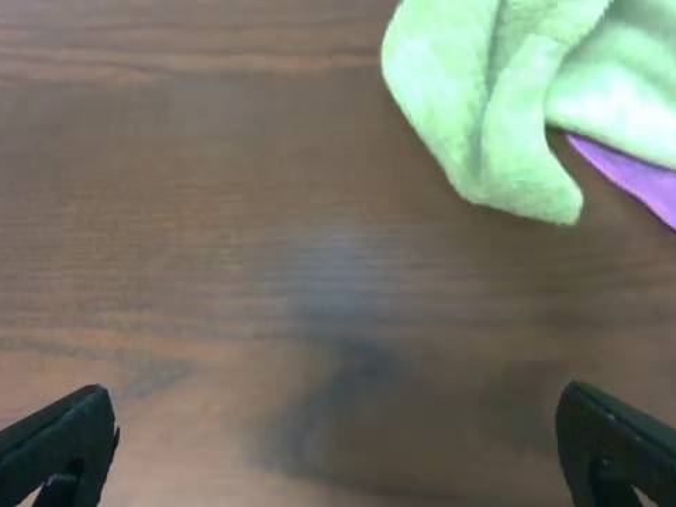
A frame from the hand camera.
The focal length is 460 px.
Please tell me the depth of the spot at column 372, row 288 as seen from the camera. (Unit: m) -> 0.211 m from the camera.
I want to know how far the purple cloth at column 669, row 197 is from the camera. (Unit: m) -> 0.225 m from the camera.
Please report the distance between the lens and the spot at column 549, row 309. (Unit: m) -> About 0.205 m.
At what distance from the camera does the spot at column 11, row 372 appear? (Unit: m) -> That's 0.195 m.
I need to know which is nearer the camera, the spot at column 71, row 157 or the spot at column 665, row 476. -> The spot at column 665, row 476 is in front.
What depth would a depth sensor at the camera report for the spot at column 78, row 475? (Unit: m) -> It's about 0.083 m away.
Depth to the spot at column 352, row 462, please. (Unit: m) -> Depth: 0.177 m.
